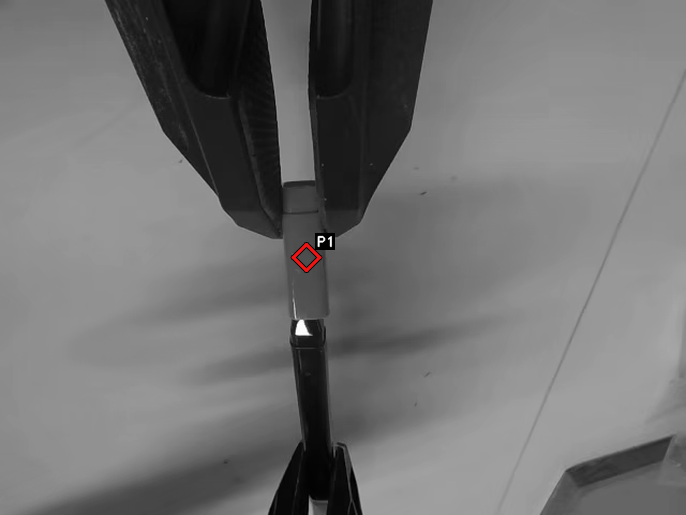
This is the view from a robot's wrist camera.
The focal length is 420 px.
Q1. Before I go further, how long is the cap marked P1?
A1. roughly 3.4 centimetres

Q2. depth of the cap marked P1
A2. roughly 10.0 centimetres

